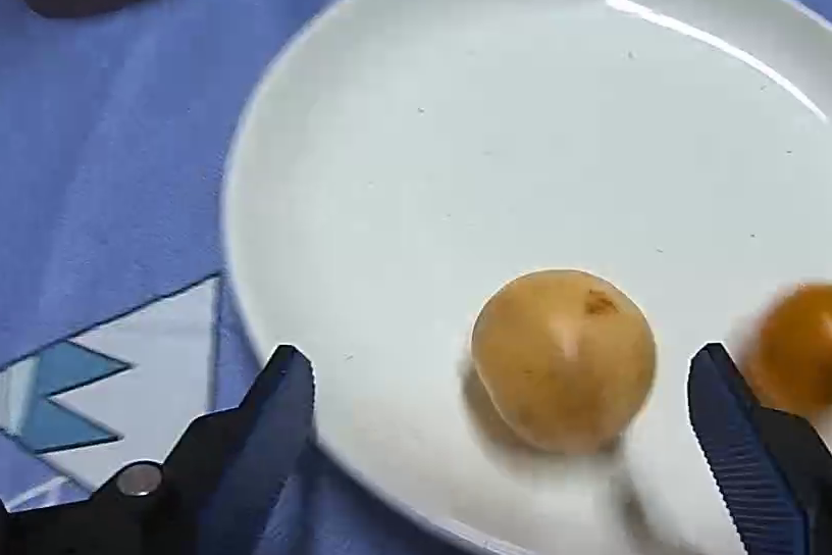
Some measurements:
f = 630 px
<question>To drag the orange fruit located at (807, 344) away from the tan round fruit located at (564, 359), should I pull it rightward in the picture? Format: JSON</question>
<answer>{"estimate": "yes"}</answer>
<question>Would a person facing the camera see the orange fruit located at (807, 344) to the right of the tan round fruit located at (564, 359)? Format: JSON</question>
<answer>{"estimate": "no"}</answer>
